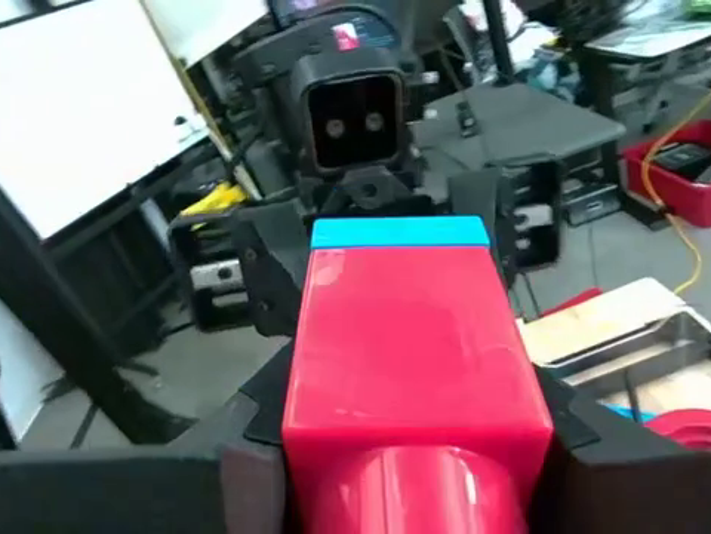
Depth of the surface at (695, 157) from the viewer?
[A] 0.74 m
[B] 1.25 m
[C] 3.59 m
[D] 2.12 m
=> D
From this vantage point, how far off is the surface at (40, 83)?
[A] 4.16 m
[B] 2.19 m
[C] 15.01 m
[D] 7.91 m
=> B
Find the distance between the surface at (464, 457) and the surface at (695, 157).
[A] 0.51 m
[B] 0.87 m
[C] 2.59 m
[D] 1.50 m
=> C
